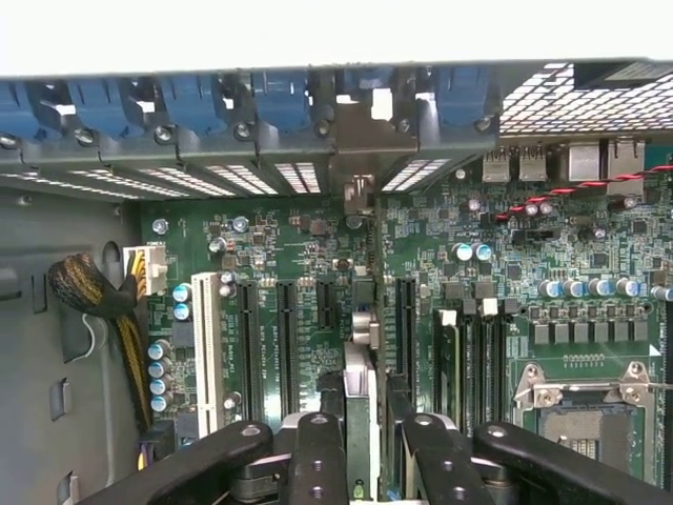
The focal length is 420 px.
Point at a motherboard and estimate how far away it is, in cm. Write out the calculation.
Position in the image: (519, 300)
Edge pixels: (152, 340), (665, 319)
Size in pixels = sqrt((665 - 152)**2 + (340 - 319)**2) = 513 px
Real size ~ 27.0 cm
Distance = focal length * real size / size in pixels = 420 * 27.0 / 513 = 22.1 cm
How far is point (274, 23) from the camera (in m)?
0.06
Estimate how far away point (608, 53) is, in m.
0.06
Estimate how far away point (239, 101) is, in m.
0.10
